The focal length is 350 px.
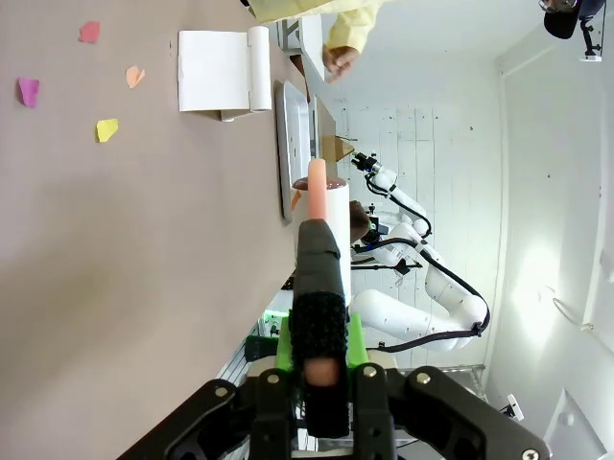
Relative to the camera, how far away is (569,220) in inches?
88.08

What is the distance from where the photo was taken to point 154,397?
306 millimetres

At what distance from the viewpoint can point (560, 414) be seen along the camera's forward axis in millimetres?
2151

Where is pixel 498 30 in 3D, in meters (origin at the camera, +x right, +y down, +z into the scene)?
(1.759, -2.075, 2.506)

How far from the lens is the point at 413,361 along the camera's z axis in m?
4.399

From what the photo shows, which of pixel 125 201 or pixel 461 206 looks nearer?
pixel 125 201

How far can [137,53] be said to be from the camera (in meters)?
0.267

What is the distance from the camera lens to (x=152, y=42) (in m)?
0.286

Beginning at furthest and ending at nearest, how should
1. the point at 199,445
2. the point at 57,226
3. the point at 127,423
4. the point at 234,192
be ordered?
the point at 234,192 > the point at 127,423 > the point at 57,226 > the point at 199,445

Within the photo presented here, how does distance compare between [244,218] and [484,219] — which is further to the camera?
[484,219]

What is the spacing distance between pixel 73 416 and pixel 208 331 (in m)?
0.250

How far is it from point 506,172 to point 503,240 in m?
0.809

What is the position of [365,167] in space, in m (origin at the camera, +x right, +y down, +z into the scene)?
(0.374, -0.588, 2.450)

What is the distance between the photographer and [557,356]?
92.48 inches

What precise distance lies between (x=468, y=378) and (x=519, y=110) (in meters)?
3.419

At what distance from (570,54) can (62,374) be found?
311.5cm

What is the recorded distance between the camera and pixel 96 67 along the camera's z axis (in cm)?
21.6

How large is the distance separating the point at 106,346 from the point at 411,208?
2160 mm

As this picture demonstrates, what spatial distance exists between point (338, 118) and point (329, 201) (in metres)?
4.181

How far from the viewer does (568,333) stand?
7.264 ft

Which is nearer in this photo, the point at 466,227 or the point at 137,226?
the point at 137,226

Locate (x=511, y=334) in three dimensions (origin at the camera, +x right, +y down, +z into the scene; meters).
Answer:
(2.239, 0.982, 3.396)

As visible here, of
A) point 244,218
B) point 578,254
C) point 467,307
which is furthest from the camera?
point 578,254
